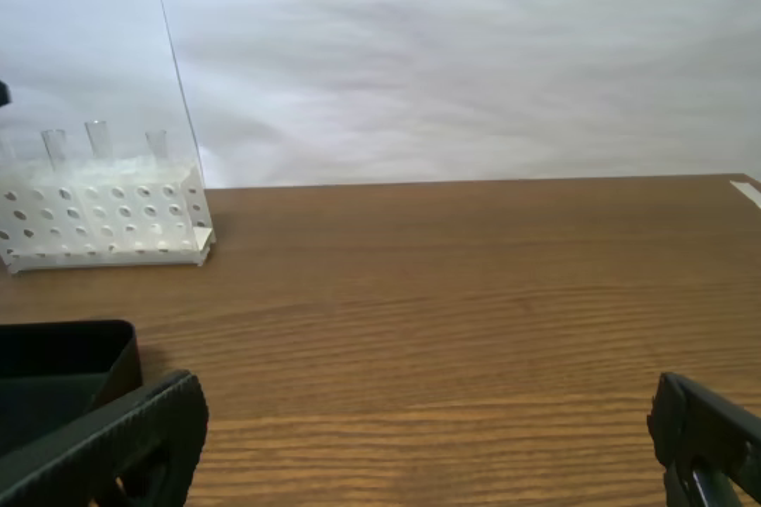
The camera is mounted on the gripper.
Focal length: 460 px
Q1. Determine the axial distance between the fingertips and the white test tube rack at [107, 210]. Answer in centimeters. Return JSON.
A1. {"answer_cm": 28.0}

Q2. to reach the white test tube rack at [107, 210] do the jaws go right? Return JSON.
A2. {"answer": false}

